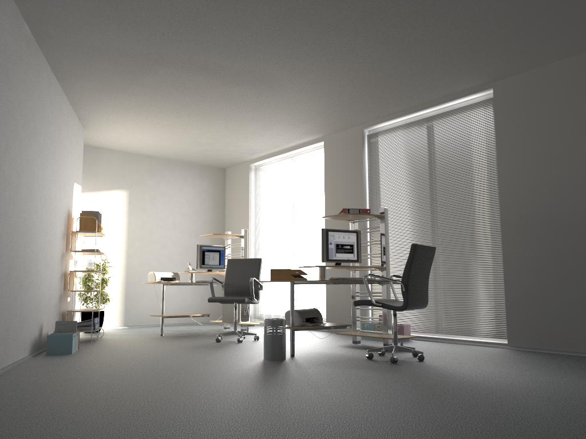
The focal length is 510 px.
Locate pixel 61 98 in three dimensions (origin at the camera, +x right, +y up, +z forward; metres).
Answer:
(-2.72, 1.42, 5.96)

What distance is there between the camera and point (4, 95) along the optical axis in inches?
156

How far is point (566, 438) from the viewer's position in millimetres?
2255

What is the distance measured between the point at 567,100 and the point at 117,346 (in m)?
5.56

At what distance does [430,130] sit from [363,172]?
1.16 m

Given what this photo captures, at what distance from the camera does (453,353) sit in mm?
5074

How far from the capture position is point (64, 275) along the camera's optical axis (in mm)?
6393

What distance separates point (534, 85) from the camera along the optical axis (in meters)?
5.47

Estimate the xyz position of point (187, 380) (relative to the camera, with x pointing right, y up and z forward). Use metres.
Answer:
(-0.77, -1.17, 3.68)

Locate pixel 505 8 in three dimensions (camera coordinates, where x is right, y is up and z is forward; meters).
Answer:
(1.79, 1.78, 4.28)

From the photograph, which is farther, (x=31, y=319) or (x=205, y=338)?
(x=205, y=338)

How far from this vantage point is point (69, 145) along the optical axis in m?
6.50

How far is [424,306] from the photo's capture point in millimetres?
4815

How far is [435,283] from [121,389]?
4129 mm

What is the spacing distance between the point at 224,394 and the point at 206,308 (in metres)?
6.39

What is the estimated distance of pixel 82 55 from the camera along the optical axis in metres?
5.10

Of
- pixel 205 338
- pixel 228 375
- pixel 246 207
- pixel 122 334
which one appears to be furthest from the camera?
pixel 246 207

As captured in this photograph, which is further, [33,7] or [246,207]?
[246,207]

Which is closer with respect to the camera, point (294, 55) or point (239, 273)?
point (294, 55)

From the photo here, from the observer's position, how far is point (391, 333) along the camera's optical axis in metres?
5.66

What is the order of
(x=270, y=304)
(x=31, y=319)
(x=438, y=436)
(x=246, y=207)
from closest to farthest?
(x=438, y=436)
(x=31, y=319)
(x=270, y=304)
(x=246, y=207)

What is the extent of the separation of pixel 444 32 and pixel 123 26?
292 centimetres

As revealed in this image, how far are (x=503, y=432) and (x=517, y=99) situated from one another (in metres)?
4.27
